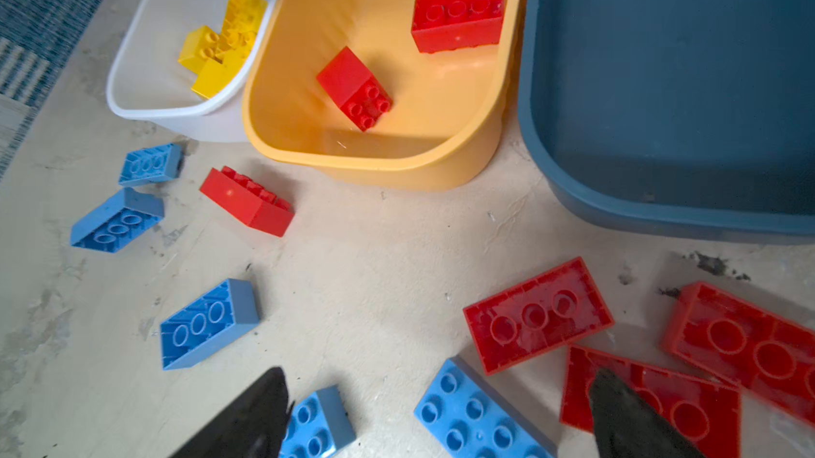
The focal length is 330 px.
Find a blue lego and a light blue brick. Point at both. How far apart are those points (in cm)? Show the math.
Blue lego: pixel (130, 211), depth ≈ 28.4 cm
Light blue brick: pixel (150, 165), depth ≈ 31.1 cm
Gap in the image plane ≈ 4.1 cm
Depth gap = 31.1 - 28.4 = 2.7 cm
Distance = √(gap in the image plane² + depth gap²) = √(4.1² + 2.7²) = 4.9 cm
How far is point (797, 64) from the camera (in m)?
0.171
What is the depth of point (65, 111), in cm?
41.7
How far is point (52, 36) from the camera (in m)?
0.489
